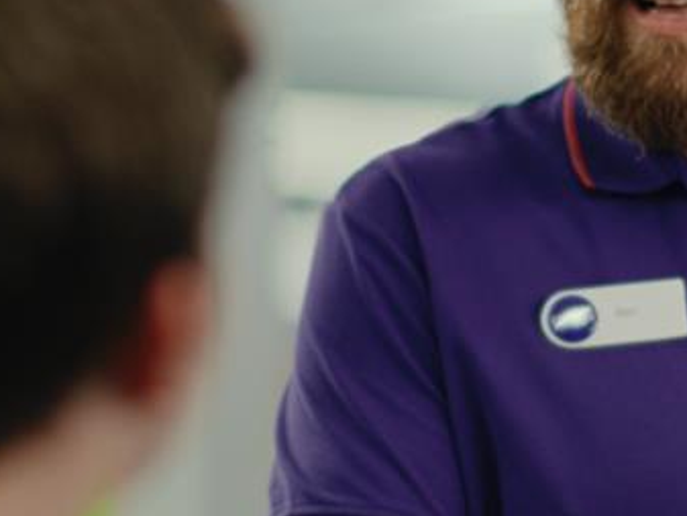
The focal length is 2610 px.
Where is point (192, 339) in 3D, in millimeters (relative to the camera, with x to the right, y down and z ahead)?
(-69, 38, 1214)

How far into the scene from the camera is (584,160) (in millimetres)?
2280

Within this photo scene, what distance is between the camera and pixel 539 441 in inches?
83.0

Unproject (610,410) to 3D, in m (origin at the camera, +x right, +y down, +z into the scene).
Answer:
(0.22, 0.13, 2.12)

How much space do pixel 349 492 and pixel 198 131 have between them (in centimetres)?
98

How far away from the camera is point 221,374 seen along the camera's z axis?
162 inches

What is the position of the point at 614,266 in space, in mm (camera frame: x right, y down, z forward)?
(230, 7, 2204)

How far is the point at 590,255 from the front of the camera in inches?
87.3

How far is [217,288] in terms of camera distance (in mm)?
1234

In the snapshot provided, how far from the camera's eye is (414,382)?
2170 mm

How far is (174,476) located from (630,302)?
2.02 meters

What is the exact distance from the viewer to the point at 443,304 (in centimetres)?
219

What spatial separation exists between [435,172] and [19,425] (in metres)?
1.13

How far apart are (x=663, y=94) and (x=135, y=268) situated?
1145 millimetres

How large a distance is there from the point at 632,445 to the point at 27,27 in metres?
1.06

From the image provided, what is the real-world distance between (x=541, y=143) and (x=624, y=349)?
0.25 m

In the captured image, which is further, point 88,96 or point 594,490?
point 594,490

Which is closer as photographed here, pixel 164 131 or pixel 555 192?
pixel 164 131

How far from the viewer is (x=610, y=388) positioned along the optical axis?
83.9 inches

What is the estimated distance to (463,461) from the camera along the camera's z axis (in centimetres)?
214
